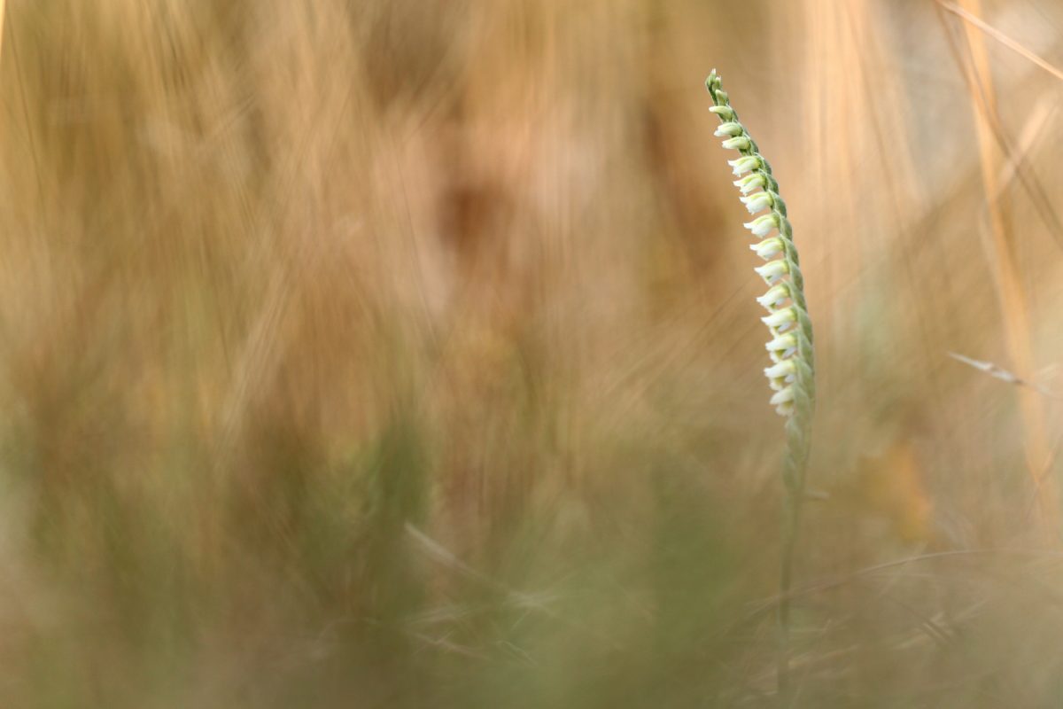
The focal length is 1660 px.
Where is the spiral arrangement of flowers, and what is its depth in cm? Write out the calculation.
Pixel: (781, 329)
Edge pixels: (713, 69), (790, 694)
Size in pixels = √((790 − 713)² + (694 − 69)²) = 630 px
True size ≈ 14.5 cm
Depth = focal length × true size ÷ size in pixels = 1660 × 14.5 ÷ 630 = 38.2 cm
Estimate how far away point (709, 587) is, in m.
0.428
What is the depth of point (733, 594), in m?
0.433
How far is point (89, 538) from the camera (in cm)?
49.1
